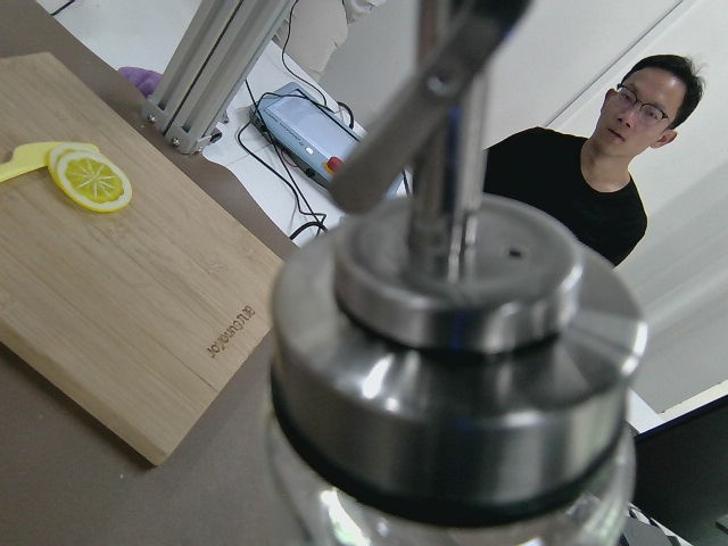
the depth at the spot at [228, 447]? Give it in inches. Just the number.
15.0

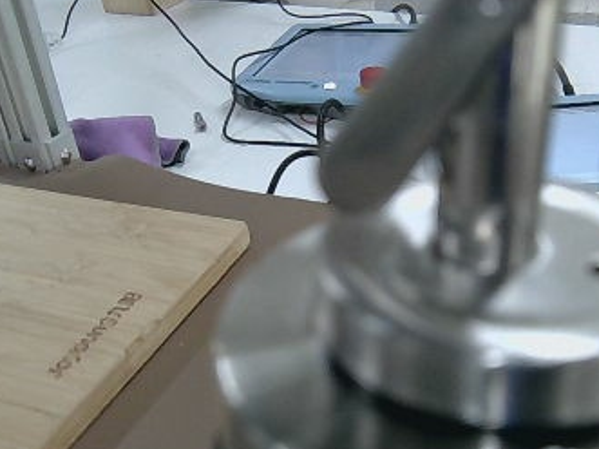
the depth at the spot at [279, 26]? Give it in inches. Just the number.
47.9

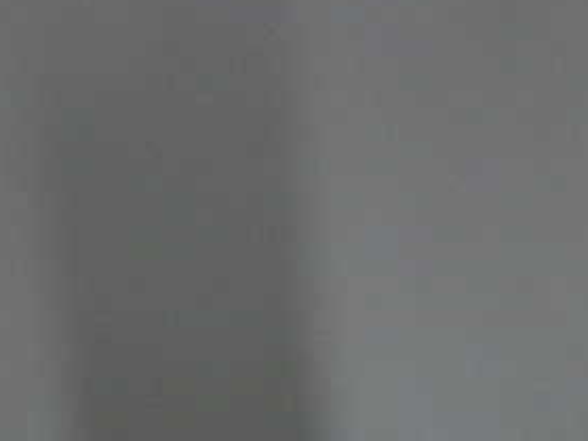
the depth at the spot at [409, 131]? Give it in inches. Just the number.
13.9

